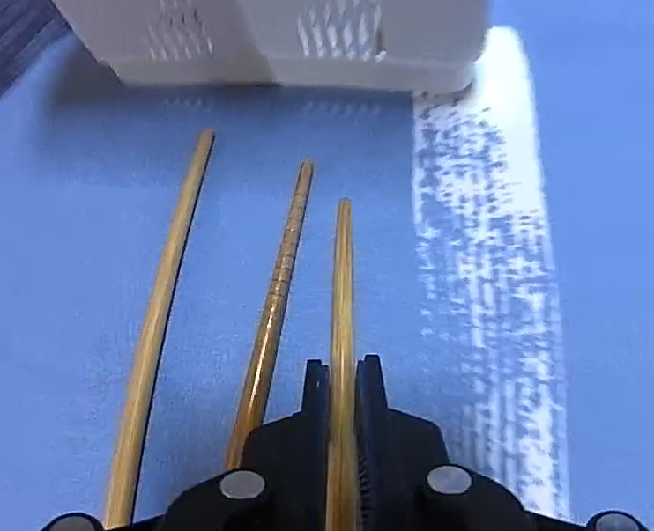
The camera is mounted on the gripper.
Give the depth of point (523,344) relative to the camera. Round it.
Roughly 14 cm.
I need to know which of point (107,386) and point (22,47) is farther from the camera.
Point (22,47).
How far is point (341,284) from me, looking through this camera? Round it.
Roughly 15 cm.
Estimate the camera's range to point (216,383). Round it.
Roughly 15 cm.
